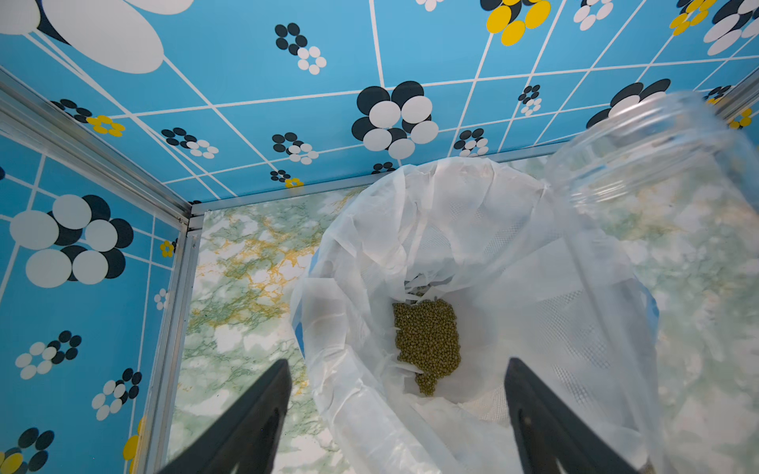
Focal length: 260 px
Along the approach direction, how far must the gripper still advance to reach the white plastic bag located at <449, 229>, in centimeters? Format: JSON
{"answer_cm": 21.3}
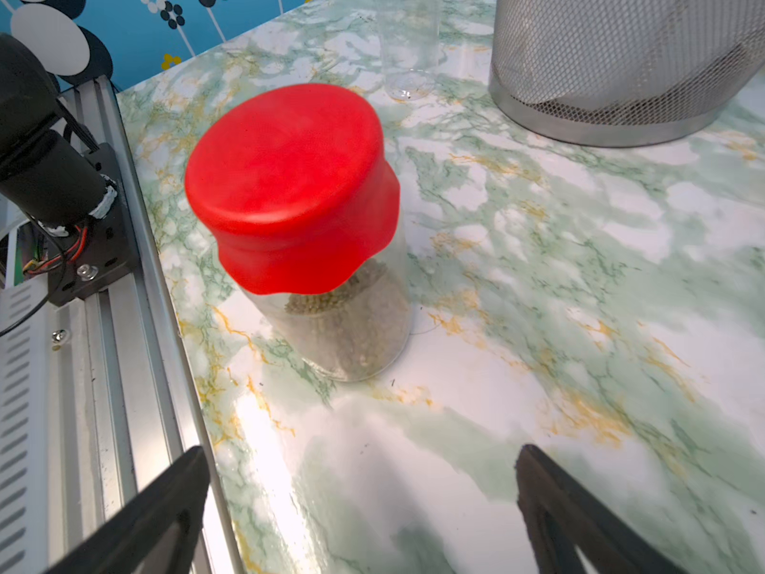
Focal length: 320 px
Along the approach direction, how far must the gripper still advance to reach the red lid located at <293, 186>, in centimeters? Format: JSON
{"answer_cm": 2.8}
